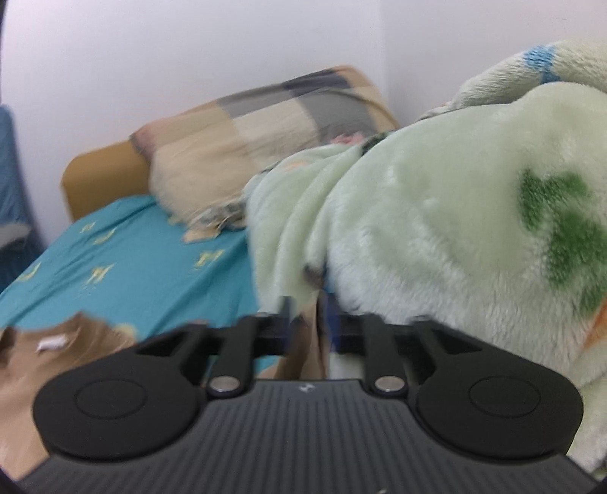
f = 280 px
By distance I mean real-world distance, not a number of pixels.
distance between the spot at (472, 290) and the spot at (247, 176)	51.9 centimetres
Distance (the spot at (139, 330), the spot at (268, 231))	19.3 centimetres
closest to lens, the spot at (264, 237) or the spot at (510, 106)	the spot at (510, 106)
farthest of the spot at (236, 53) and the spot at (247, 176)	the spot at (236, 53)
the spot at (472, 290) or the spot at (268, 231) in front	the spot at (472, 290)
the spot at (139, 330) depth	27.0 centimetres
